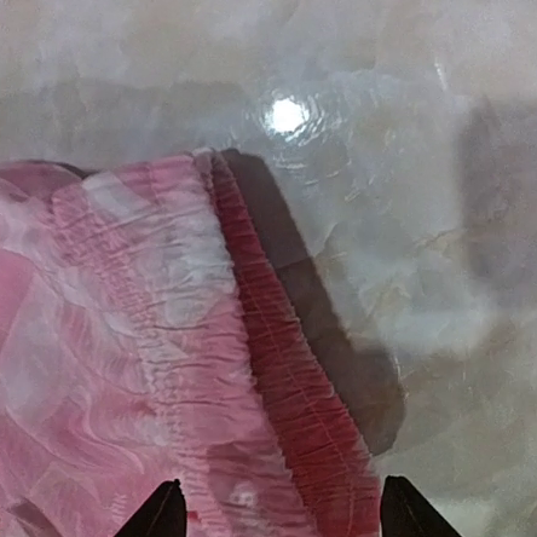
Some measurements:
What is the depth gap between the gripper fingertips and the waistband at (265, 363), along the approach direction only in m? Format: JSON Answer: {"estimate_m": 0.049}
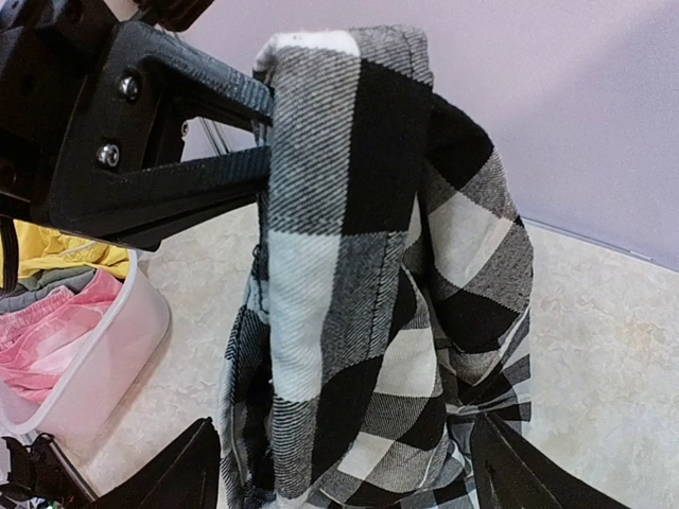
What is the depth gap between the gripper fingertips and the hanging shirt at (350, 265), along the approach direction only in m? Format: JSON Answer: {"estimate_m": 0.008}
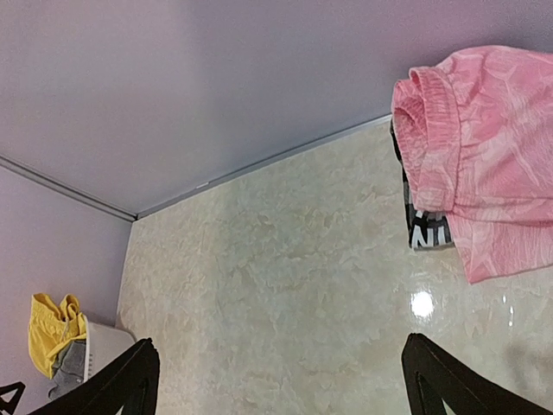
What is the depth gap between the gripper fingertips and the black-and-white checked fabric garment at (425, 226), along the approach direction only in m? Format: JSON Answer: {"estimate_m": 0.204}
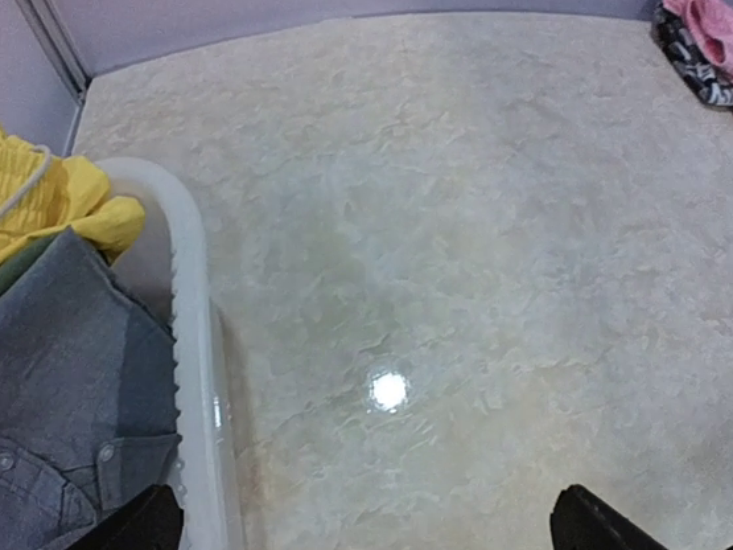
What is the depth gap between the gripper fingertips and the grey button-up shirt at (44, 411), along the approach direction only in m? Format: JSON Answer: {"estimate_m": 0.106}
